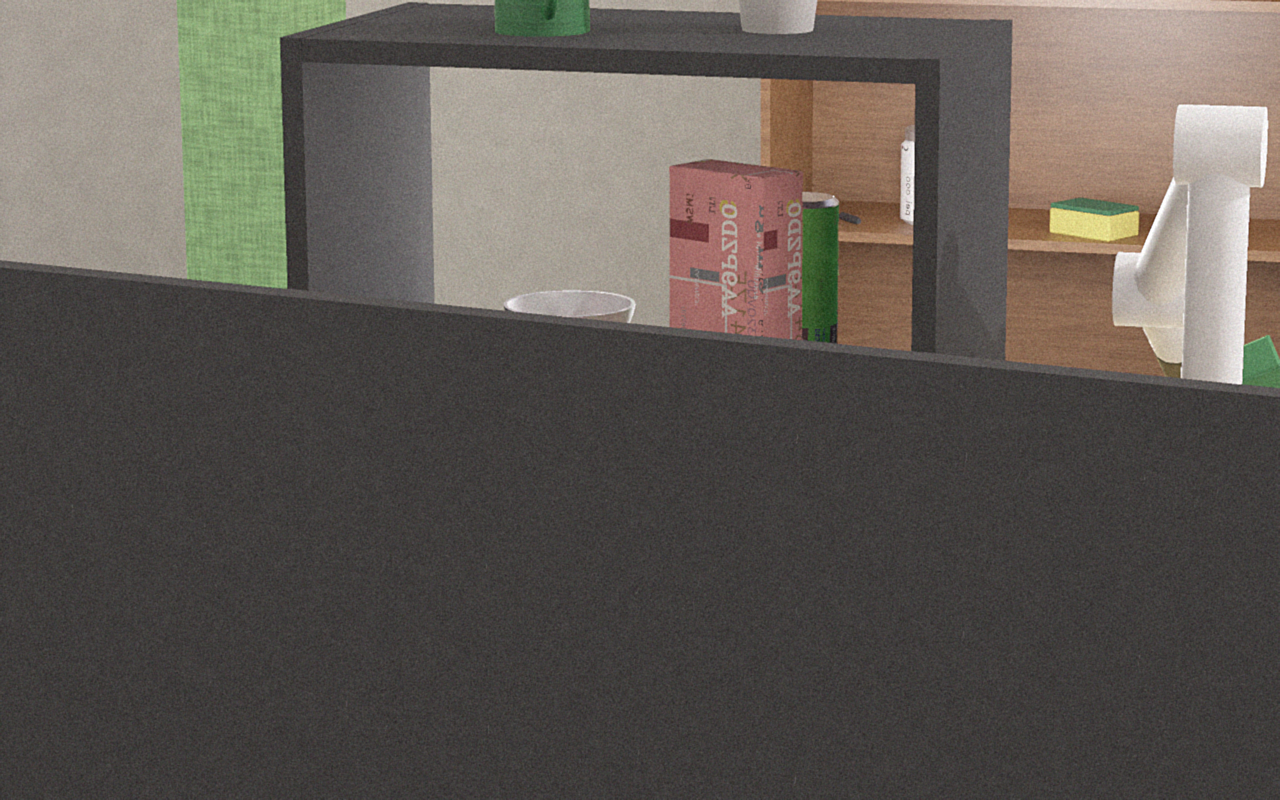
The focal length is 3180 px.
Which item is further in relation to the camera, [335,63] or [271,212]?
[271,212]

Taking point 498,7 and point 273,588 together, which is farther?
point 498,7

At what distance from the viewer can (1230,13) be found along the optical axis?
376.1 centimetres

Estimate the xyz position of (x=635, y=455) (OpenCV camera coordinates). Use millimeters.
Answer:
(-3, 32, 1814)

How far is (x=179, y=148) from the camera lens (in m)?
5.601

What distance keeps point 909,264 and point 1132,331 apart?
0.286m

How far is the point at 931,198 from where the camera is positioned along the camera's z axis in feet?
7.340

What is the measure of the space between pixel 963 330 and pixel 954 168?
13.4 centimetres

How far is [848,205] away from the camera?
3.910 m

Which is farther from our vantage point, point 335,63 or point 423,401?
point 335,63

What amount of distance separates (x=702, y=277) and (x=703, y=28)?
7.93 inches

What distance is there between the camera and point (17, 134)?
5.686 m

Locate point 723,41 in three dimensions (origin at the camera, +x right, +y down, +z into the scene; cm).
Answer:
(6.1, -26.2, 232.7)

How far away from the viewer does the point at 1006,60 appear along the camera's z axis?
243.9 cm

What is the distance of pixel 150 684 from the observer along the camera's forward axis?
2.011m

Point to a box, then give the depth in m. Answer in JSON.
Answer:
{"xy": [736, 248], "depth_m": 2.319}

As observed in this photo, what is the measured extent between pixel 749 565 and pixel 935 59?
554mm

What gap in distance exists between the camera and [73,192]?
223.59 inches
